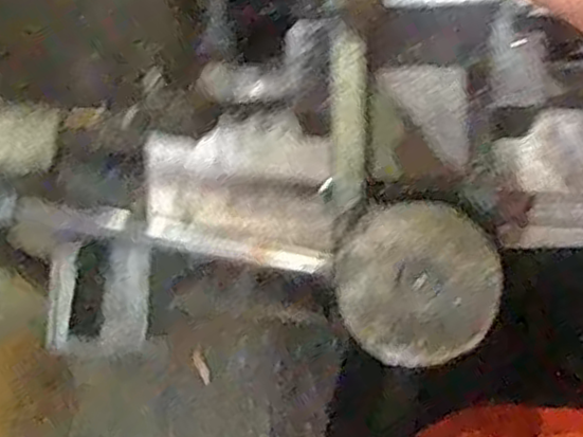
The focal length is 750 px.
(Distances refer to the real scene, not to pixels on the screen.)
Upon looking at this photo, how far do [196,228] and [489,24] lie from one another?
30.8cm

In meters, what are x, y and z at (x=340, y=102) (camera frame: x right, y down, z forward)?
(0.033, -0.076, 0.496)

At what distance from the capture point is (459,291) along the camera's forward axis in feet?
1.511

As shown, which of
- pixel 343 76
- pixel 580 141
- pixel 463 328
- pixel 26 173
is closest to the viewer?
pixel 463 328

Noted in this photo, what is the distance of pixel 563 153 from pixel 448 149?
0.568 feet

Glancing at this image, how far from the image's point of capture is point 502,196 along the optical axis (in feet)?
2.071

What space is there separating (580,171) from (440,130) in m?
0.189

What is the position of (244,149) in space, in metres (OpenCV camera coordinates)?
(-0.038, -0.058, 0.650)

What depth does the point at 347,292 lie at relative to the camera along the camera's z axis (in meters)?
0.468

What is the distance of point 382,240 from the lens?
0.478 meters

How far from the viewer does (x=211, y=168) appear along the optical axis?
0.660m

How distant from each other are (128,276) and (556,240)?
39.3 cm

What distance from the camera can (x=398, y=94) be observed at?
0.508m

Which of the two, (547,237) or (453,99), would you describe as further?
(547,237)

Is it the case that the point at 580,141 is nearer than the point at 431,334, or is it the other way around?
the point at 431,334

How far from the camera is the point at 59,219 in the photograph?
700 mm

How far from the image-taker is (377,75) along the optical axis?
1.666 feet

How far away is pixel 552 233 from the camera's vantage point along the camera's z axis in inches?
25.16

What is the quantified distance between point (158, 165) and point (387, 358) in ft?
0.984

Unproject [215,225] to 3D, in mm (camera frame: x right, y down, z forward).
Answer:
(-66, 7, 676)

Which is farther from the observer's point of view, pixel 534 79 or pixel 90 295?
pixel 90 295

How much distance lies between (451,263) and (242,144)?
24.6 centimetres

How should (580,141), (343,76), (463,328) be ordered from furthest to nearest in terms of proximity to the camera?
(580,141)
(343,76)
(463,328)
